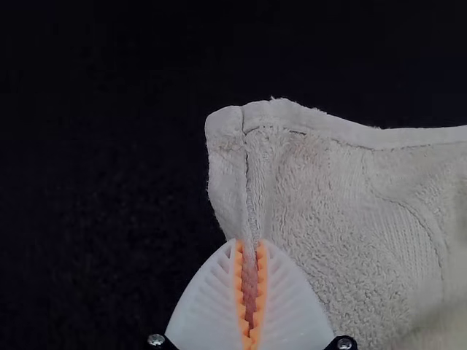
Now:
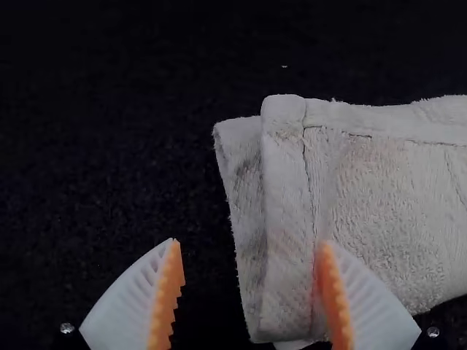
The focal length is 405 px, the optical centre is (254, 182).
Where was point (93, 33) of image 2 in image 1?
[72, 219]
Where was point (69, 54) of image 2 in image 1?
[53, 245]
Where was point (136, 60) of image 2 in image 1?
[124, 261]
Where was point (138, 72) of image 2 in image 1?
[128, 277]
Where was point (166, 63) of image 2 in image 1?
[154, 266]
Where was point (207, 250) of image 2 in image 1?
out of view
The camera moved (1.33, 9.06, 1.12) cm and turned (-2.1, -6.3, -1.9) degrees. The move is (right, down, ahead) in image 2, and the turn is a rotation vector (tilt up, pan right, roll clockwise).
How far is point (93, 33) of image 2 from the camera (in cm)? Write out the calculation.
In image 1: (72, 219)
Lens distortion: too large to triangulate
Depth: about 18.9 cm
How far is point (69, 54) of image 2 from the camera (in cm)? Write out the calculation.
In image 1: (53, 245)
Lens distortion: too large to triangulate
Depth: about 18.2 cm
